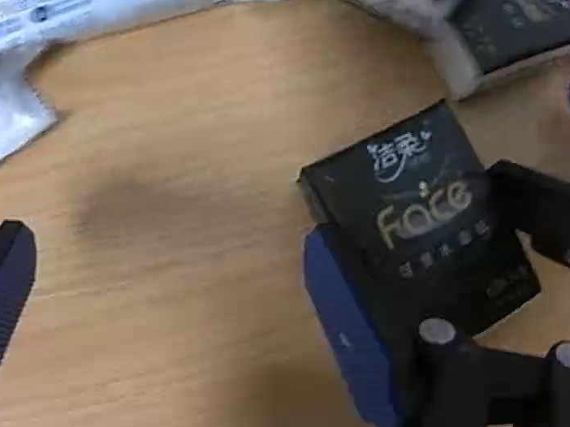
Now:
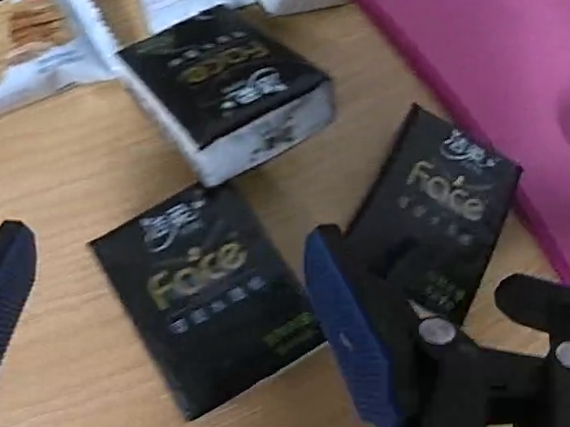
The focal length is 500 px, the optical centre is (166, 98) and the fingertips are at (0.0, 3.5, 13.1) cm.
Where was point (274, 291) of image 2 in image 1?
[494, 238]
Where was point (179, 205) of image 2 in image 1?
[406, 134]
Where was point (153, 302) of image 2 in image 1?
[382, 240]
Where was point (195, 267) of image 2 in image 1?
[424, 204]
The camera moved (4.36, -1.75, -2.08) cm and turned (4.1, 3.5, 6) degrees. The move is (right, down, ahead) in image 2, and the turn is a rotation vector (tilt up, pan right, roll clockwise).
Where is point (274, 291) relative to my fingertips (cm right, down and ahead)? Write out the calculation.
Same point in image 1: (494, 238)
Lens distortion: too large to triangulate
Depth ≈ 13.0 cm
Right of the camera ≈ 3.0 cm
Down from the camera ≈ 5.4 cm
Offset = (right, down, depth) - fingertips = (3.0, 5.4, 13.0) - (0.0, 3.5, 13.1) = (3.0, 1.9, -0.1) cm
Would the fingertips close on that exact spot? no
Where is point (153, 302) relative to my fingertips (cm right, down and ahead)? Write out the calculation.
Same point in image 1: (382, 240)
Lens distortion: too large to triangulate
Depth ≈ 13.2 cm
Right of the camera ≈ -0.4 cm
Down from the camera ≈ 5.7 cm
Offset = (right, down, depth) - fingertips = (-0.4, 5.7, 13.2) - (0.0, 3.5, 13.1) = (-0.4, 2.2, 0.1) cm
Would the fingertips close on that exact spot? no
